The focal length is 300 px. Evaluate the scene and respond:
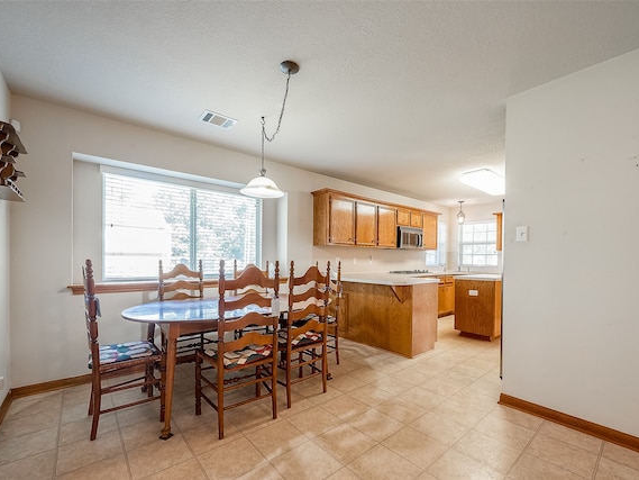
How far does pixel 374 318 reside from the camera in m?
3.93

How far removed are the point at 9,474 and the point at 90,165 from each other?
2.55m

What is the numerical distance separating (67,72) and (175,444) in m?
2.72

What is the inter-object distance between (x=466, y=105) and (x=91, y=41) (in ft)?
9.34

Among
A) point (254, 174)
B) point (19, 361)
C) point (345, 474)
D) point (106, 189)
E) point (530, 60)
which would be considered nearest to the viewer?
point (345, 474)

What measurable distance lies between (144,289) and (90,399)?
107 cm

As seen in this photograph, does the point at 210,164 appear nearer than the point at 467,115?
No

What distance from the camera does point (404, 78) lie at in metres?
2.26

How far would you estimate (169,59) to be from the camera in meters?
2.05

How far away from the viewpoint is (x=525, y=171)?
2.40 meters

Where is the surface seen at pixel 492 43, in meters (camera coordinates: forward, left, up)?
(1.88, -1.08, 1.23)

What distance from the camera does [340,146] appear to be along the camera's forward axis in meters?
3.69

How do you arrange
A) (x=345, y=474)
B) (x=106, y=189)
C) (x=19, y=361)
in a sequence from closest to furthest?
1. (x=345, y=474)
2. (x=19, y=361)
3. (x=106, y=189)

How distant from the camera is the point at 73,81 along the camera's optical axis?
231 cm

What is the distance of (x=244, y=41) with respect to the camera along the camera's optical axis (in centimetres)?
187

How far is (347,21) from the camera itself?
1.72 meters

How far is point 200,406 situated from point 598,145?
3.41m

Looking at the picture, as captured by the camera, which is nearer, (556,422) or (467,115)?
(556,422)

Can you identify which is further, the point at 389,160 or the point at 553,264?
the point at 389,160

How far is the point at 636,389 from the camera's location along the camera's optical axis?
190 centimetres

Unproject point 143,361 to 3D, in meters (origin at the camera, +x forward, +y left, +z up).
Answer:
(2.08, 1.23, -0.85)

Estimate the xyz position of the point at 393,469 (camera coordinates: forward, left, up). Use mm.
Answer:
(1676, -415, -1282)

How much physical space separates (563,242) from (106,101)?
388 cm
